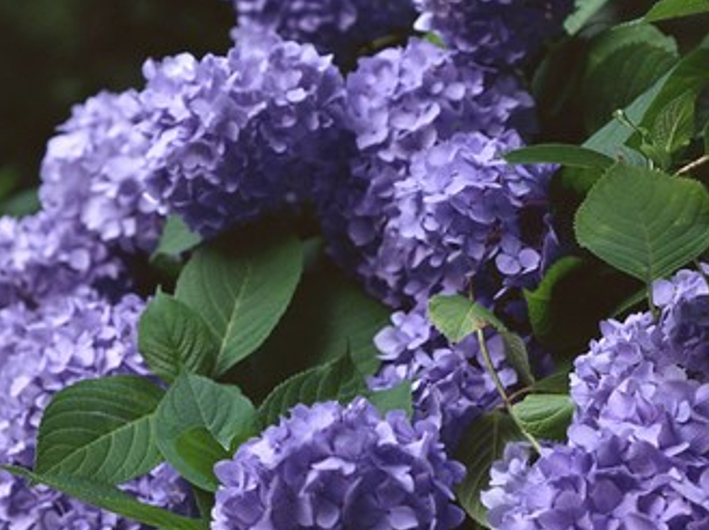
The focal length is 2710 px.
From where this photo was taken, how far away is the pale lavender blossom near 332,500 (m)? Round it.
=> About 1.6 meters.
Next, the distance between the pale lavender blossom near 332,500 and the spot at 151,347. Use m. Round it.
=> About 0.3 meters.
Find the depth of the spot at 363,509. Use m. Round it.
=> About 1.6 meters.
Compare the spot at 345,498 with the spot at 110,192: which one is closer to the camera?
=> The spot at 345,498.
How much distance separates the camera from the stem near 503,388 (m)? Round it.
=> About 1.8 meters.
